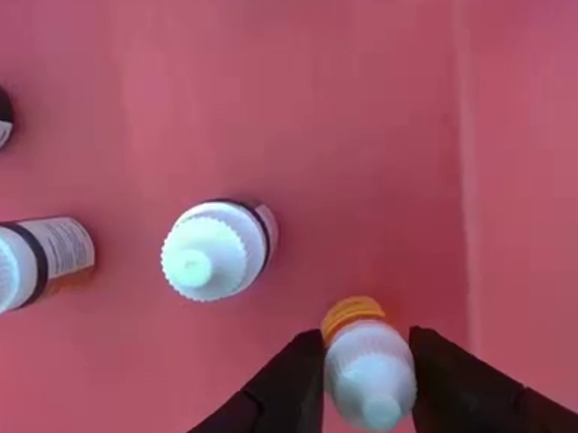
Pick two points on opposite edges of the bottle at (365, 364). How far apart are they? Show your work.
Real size ≈ 1.6 cm
Edge pixels: (325, 367), (413, 362)
Size in pixels = √((413 - 325)² + (367 - 362)²) = 88 px
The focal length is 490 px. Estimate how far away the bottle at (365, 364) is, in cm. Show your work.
Depth = focal length × real size / size in pixels = 490 × 1.6 / 88 = 8.9 cm
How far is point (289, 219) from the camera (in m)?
0.121
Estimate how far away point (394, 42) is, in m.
0.114
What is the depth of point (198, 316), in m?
0.126
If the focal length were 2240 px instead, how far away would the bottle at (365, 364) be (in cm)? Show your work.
Depth = focal length × real size / size in pixels = 2240 × 1.6 / 88 = 40.7 cm
